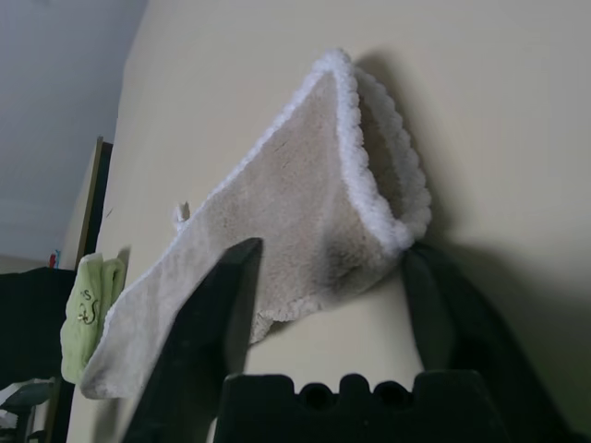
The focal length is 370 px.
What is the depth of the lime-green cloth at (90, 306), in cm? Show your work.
True size ≈ 17.9 cm
Edge pixels: (68, 380), (105, 261)
Size in the image = √((105 − 68)² + (380 − 261)²) = 125 px
Distance = focal length × true size / size in the image = 370 × 17.9 / 125 = 53.0 cm
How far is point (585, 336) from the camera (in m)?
0.087
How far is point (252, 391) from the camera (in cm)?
6.4
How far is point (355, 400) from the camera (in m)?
0.061
